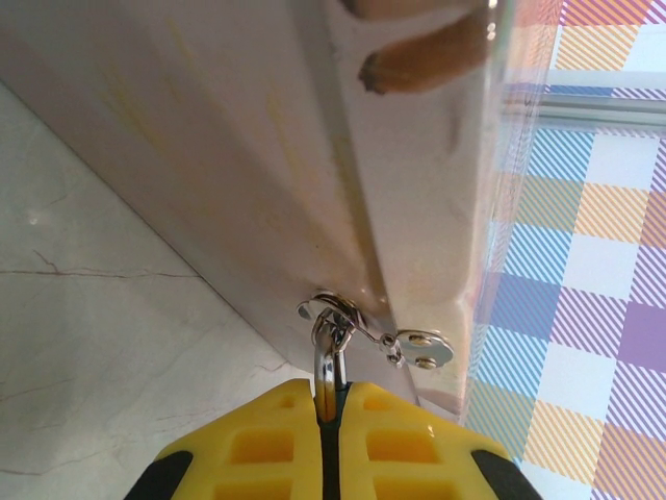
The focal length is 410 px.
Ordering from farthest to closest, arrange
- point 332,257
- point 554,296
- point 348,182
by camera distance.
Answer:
point 554,296 → point 332,257 → point 348,182

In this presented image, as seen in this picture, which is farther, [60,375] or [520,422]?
[520,422]

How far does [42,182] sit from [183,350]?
7.1 cm

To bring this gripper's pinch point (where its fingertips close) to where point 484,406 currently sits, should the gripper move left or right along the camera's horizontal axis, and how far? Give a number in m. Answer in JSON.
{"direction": "right", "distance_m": 0.241}

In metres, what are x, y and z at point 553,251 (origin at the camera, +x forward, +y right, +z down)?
(0.652, 0.363, 0.000)

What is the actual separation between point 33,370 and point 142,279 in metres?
0.033

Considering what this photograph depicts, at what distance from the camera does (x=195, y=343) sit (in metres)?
0.140

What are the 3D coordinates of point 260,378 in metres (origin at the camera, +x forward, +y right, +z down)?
(0.186, -0.030, 0.058)

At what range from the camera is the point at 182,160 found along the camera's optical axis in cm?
7.5

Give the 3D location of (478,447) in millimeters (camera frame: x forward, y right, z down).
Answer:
(63, 24, 30)

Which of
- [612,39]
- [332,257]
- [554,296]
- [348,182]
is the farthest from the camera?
[554,296]

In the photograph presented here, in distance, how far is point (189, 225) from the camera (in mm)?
101

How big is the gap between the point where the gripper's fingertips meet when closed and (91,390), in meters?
0.065

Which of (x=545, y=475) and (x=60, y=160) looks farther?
(x=545, y=475)

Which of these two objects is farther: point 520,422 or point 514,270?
point 514,270

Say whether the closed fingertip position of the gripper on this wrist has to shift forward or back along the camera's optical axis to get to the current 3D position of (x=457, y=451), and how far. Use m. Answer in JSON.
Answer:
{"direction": "back", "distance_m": 0.031}

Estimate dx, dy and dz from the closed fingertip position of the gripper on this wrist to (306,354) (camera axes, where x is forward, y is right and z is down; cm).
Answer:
(8.4, -1.0, 1.0)

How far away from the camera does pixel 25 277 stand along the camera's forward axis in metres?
0.086

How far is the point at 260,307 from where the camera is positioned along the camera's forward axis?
0.460 feet

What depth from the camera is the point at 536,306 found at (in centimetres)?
63.9

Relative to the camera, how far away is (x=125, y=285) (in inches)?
4.32

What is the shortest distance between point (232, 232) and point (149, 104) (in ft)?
0.118

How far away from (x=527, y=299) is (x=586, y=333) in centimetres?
9.3

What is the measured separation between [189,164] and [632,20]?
2.172 feet

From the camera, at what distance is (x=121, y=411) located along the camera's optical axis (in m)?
0.118

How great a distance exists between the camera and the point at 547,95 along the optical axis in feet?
2.246

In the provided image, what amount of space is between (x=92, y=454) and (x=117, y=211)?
6.8 cm
